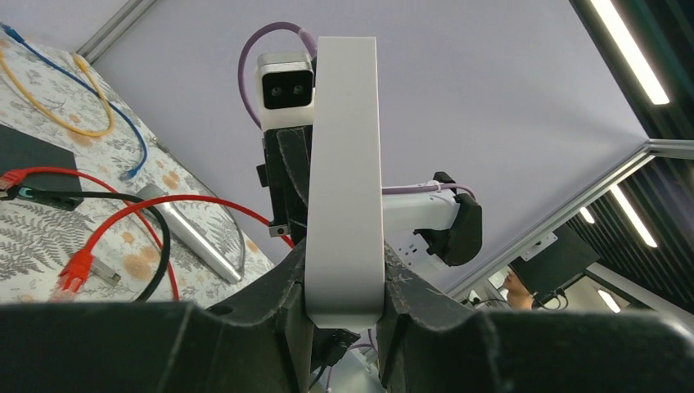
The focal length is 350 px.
Input: I wonder if the surface at [84, 164] is further away from the camera than the surface at [287, 170]. Yes or no?
Output: yes
Input: I wonder if the surface at [601, 244] is further away from the camera than the surface at [451, 21]. Yes or no?
Output: yes
Input: I wonder if the surface at [29, 195] is further away from the camera than the surface at [271, 288]. Yes or no?
Output: yes
Input: What is the depth value of the surface at [186, 184]?
Output: 79.8 cm
Input: What's the straight distance from the surface at [186, 184] over to the surface at [287, 170]?
Output: 60.5 cm
Input: What is the true 3D distance from the surface at [271, 288] to the surface at [29, 195]?
Output: 49.5 cm
Input: Measure the surface at [84, 164] to the surface at [601, 244], straight line.
Output: 497.5 cm
